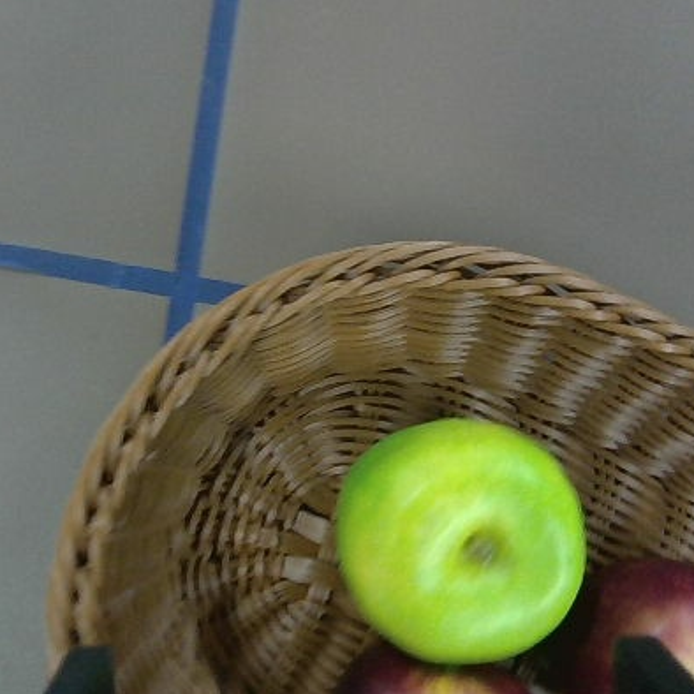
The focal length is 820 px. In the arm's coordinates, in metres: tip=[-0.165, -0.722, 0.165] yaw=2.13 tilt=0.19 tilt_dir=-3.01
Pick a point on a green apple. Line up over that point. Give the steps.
Green apple: pixel (460, 515)
Spot straight below the gripper: (299, 541)
Error right in the image ≈ 0.044 m
Error up in the image ≈ 0.016 m
Image right, in the arm's axes = (cos(yaw), sin(yaw)) = (cos(2.13), sin(2.13)) = (-0.531, 0.848)
Image up, in the arm's axes = (-sin(yaw), cos(yaw)) = (-0.848, -0.531)
Move = error right · image right + error up · image up = 0.044 · (-0.531, 0.848) + 0.016 · (-0.848, -0.531) = (-0.037, 0.029) m
New position = tip + move = (-0.165, -0.722) + (-0.037, 0.029) = (-0.202, -0.693) m
Distance to move = √((-0.037)² + 0.029²) = 0.047 m
Already lined up (within 0.02 m)? 0.047 ≥ 0.02, so no
